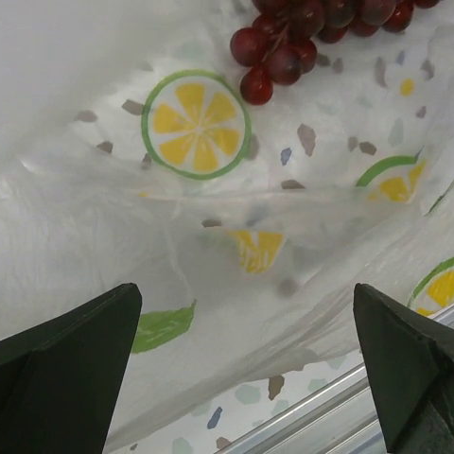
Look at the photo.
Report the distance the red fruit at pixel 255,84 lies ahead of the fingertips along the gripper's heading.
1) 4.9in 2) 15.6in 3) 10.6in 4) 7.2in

1)

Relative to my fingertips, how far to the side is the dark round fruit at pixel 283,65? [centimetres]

right: 1.9cm

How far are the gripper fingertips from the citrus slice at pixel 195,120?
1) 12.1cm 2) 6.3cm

1)

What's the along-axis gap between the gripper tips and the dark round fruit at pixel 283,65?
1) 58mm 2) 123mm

2)

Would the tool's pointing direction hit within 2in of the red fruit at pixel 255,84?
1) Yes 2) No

1)

